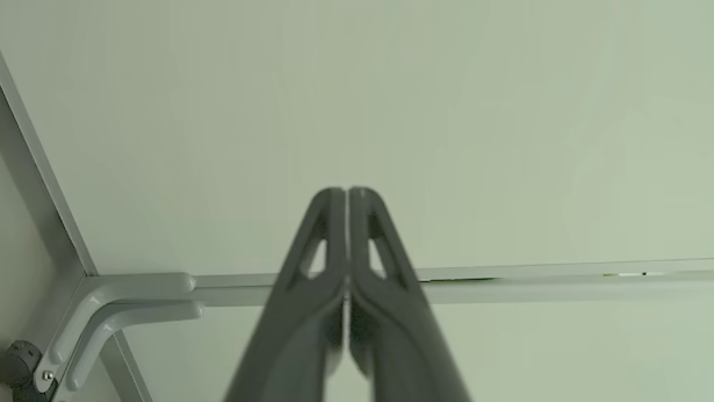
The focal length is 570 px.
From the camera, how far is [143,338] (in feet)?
3.386

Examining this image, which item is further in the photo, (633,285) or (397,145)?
(633,285)

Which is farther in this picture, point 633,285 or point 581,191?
point 633,285

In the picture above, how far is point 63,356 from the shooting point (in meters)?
0.837

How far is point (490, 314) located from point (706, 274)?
33.3cm

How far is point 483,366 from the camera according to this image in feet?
3.427

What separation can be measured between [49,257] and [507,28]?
78.4 cm

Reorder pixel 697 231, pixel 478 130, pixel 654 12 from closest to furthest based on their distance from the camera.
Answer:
pixel 654 12, pixel 478 130, pixel 697 231

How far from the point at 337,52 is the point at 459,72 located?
0.154 metres

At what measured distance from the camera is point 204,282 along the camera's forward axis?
3.092ft

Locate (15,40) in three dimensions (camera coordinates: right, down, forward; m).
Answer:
(-0.423, -0.200, 0.676)

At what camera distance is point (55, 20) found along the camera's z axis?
660mm

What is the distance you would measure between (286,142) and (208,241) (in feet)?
0.743

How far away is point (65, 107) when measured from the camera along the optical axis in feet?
2.413

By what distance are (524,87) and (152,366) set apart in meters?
0.836

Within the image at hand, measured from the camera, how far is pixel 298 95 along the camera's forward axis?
73.0cm

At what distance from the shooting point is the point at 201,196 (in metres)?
0.832

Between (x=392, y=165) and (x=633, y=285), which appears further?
(x=633, y=285)

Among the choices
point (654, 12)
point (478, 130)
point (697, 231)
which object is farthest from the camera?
point (697, 231)

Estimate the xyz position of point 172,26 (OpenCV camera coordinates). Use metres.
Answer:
(-0.221, -0.210, 0.669)

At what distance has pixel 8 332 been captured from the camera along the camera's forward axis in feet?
2.645

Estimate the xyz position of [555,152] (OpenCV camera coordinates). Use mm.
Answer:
(268, -65, 781)

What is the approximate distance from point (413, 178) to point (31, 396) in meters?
0.632
